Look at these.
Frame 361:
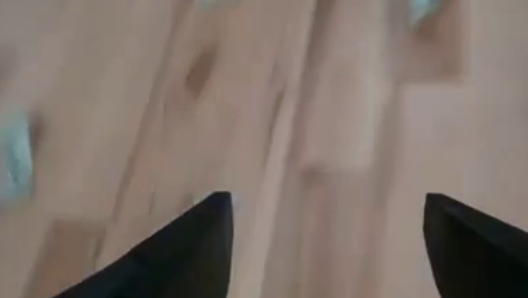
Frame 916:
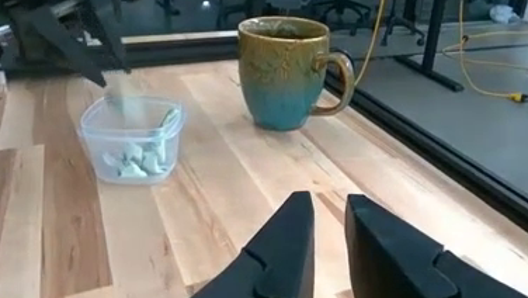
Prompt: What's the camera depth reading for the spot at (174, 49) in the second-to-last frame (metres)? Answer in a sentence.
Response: It's 0.299 m away.

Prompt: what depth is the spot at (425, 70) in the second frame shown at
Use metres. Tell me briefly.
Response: Roughly 3.336 m.

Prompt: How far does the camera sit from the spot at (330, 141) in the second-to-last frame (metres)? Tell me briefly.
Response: 0.241 m from the camera.

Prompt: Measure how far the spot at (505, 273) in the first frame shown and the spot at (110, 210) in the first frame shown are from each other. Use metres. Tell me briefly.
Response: Approximately 0.227 m.

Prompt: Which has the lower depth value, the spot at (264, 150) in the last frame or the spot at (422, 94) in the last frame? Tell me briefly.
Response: the spot at (264, 150) in the last frame

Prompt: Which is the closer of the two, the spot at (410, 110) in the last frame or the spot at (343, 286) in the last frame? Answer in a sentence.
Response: The spot at (343, 286) in the last frame is nearer.

